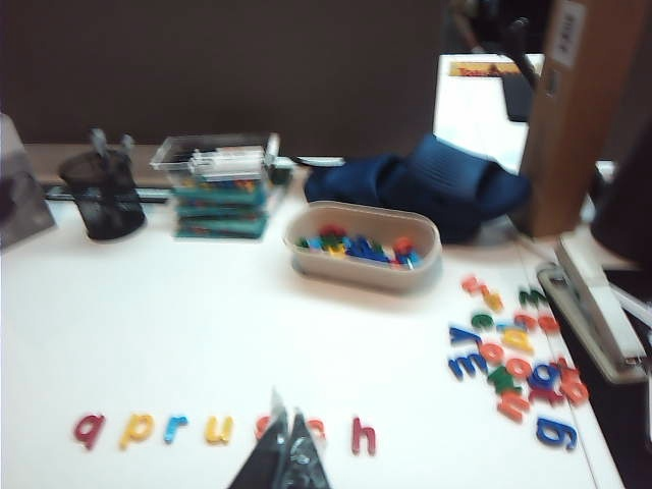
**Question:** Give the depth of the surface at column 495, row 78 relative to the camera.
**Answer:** It's 45.1 in away.

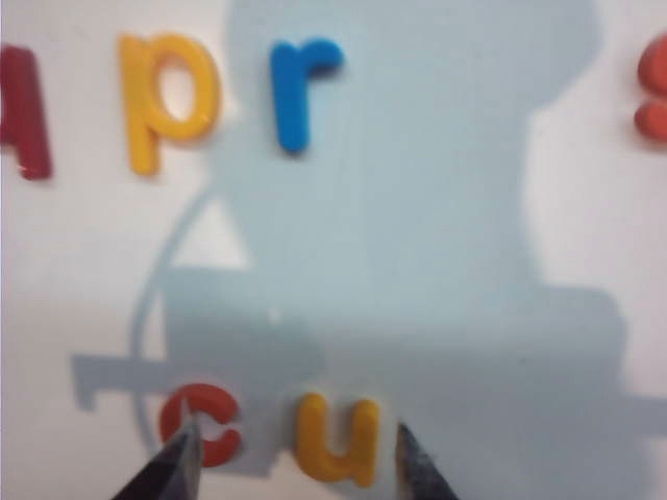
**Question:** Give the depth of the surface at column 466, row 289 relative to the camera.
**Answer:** It's 4.7 in away.

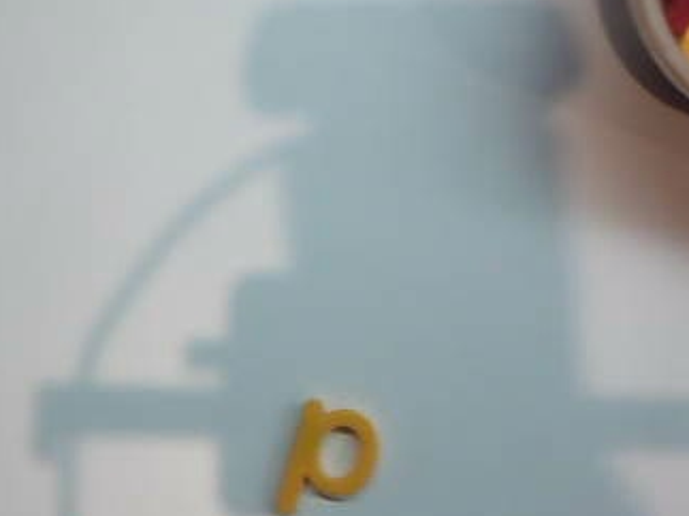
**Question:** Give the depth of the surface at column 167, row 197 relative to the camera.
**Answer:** It's 10.5 in away.

